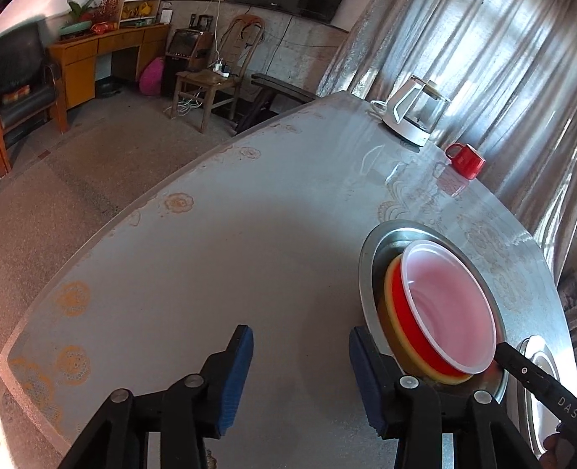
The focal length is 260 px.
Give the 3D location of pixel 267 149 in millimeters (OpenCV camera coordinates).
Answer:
(-27, -108, 313)

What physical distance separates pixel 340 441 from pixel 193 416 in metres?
0.120

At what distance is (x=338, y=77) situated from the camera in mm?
1586

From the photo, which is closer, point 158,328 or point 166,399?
point 166,399

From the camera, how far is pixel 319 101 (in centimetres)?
54.7

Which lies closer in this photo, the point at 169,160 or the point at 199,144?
the point at 169,160

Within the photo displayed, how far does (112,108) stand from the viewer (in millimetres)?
1698

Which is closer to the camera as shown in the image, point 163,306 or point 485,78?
point 163,306

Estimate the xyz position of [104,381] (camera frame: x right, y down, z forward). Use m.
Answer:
(-0.109, 0.080, 0.103)

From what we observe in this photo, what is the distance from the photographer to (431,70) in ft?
4.182

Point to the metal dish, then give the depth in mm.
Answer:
[367,264], 155 mm

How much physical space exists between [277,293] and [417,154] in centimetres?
54.1

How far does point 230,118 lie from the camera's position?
6.634 ft

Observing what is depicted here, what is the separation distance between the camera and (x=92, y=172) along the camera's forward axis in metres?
1.206

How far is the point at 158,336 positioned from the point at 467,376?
203 millimetres

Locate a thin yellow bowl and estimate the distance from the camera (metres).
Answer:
(389, 281), 0.155 metres

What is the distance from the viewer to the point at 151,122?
5.544ft

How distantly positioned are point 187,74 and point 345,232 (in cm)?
201.3

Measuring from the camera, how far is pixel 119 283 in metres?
0.146
